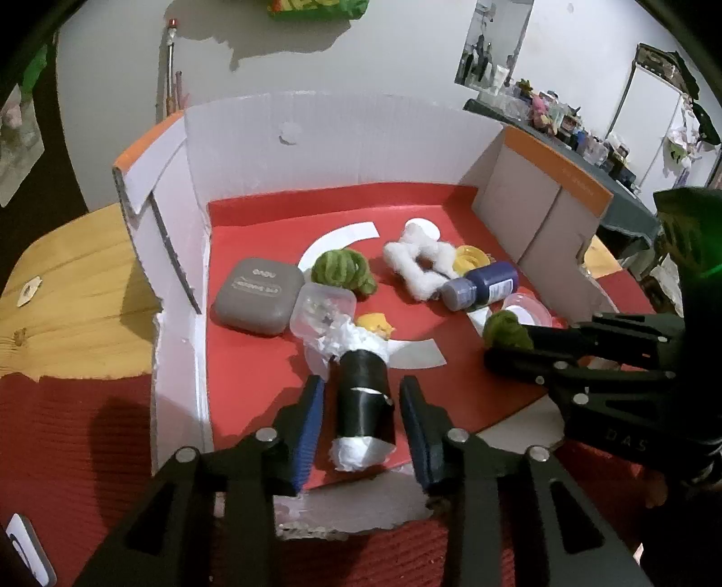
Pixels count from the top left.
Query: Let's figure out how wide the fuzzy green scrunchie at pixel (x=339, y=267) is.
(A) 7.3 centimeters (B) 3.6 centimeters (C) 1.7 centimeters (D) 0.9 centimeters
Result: B
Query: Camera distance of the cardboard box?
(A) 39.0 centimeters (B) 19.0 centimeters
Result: B
